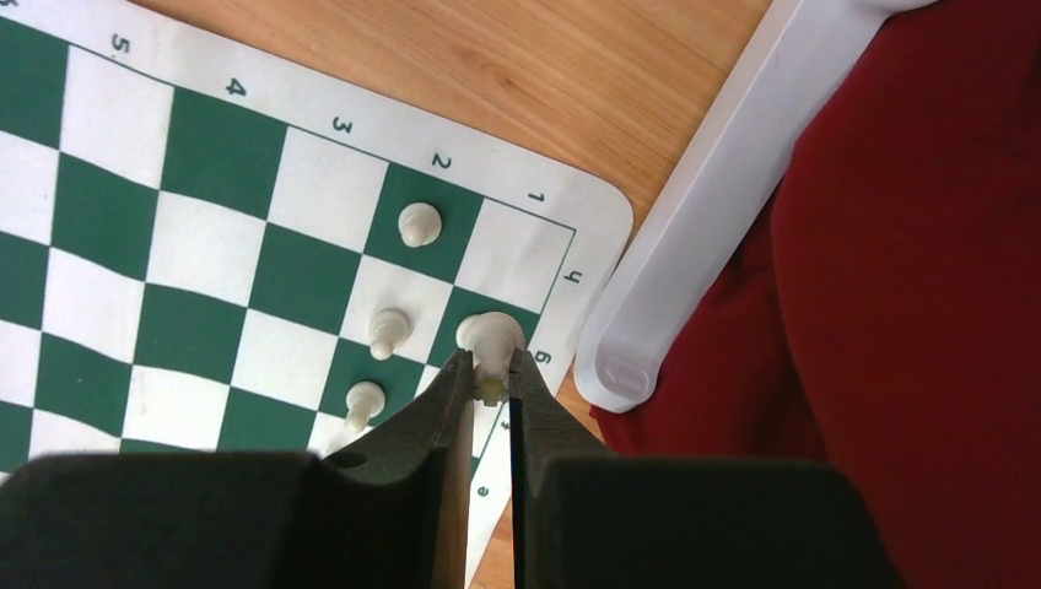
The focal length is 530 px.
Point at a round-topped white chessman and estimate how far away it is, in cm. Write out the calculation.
Location: (421, 217)
Edges: (398, 225), (441, 225)
Size in pixels = 441 − 398 = 43 px
True size ≈ 1.6 cm
Distance from the camera = focal length × true size / size in pixels = 530 × 1.6 / 43 = 19.7 cm
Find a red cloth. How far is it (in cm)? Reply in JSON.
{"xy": [855, 358], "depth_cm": 13.0}
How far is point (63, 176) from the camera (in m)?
0.187
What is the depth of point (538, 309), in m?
0.215
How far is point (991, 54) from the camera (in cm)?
15.2
